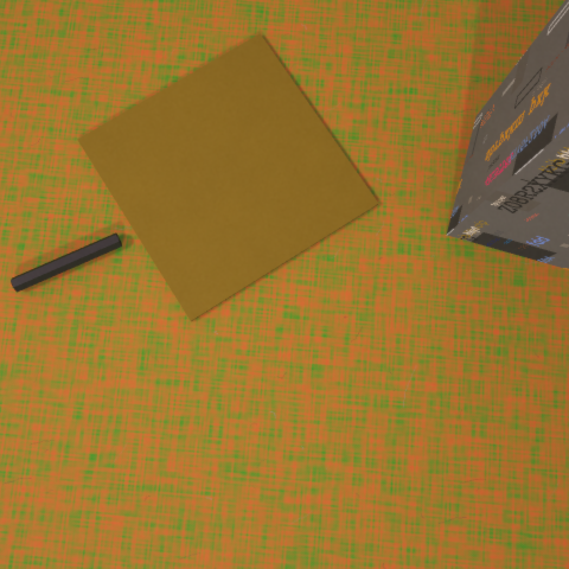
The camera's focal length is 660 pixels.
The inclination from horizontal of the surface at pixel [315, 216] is 0°.
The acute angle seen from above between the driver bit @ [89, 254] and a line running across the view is 25°.
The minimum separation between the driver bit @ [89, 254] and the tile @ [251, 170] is 0.7 cm.
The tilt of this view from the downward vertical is 11°.
